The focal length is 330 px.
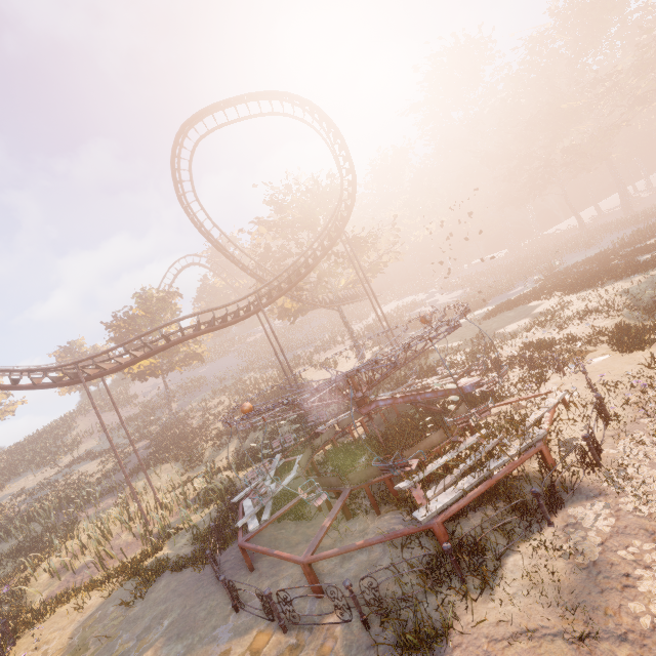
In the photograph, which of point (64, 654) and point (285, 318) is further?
point (285, 318)

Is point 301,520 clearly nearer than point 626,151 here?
Yes

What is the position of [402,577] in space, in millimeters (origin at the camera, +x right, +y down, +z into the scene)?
(1540, 5172, 6797)

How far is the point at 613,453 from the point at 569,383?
4728 millimetres

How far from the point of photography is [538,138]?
5038 cm

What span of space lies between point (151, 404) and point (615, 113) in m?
100

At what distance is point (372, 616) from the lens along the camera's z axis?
250 inches

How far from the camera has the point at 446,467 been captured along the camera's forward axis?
961 centimetres

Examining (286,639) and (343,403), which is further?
(343,403)

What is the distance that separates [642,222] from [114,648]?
62234 millimetres

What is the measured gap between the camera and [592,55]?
52.6m

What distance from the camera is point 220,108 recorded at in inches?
897

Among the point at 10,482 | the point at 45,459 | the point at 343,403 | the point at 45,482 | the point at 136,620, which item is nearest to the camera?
the point at 136,620

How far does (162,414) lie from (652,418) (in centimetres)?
4811

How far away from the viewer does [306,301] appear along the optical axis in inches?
1267

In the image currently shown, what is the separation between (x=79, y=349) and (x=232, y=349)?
28379 millimetres

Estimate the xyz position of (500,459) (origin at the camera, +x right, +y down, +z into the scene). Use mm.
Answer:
(3980, 3035, 7559)

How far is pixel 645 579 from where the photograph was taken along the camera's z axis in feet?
15.1

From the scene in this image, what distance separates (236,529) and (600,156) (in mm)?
69427

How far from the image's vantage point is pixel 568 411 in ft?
31.6

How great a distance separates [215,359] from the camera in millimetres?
67625

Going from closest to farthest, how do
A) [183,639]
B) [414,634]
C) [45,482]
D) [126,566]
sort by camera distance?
[414,634] → [183,639] → [126,566] → [45,482]

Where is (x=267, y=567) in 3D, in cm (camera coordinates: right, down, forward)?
(-178, 698, 956)
